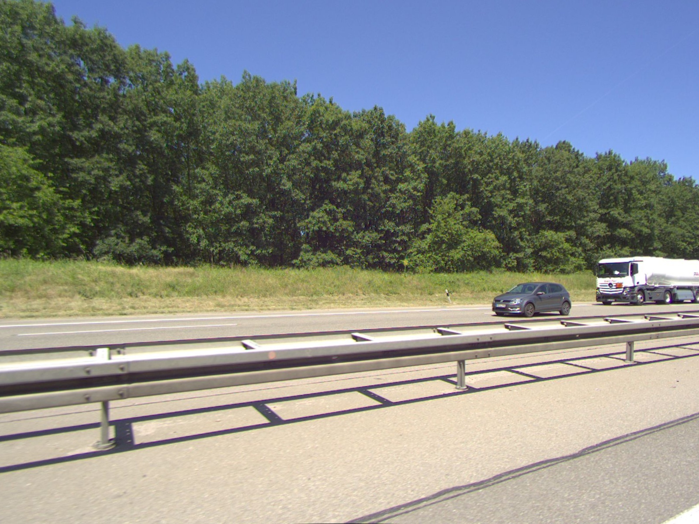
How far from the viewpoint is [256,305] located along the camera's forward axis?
23049 millimetres

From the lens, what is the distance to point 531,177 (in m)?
58.6

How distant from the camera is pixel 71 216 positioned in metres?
30.9

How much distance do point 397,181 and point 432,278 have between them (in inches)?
658

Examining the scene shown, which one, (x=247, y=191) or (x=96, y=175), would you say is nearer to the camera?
(x=96, y=175)

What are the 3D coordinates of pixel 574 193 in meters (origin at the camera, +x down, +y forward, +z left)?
(-8.84, 57.94, -30.30)

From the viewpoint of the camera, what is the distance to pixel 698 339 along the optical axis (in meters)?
10.1

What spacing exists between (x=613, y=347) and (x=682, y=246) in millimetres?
85986

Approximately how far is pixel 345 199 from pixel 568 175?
1397 inches

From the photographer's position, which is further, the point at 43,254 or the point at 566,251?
the point at 566,251

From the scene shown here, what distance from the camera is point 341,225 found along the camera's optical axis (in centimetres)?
4007

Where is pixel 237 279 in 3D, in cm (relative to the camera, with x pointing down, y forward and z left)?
(102, 2570, 670)

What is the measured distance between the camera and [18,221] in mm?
25964

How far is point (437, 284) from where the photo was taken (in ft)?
107

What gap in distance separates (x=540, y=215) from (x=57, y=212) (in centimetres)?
5880

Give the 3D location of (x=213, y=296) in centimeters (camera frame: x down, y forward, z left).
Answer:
(181, 2359, 745)

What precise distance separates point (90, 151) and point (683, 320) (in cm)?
3872

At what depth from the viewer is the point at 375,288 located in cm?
2946

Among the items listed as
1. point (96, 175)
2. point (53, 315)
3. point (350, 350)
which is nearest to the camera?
point (350, 350)

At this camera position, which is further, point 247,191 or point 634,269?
point 247,191

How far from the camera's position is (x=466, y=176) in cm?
5068

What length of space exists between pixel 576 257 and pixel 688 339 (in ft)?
177

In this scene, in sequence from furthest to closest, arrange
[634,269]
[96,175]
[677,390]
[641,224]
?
[641,224] → [96,175] → [634,269] → [677,390]
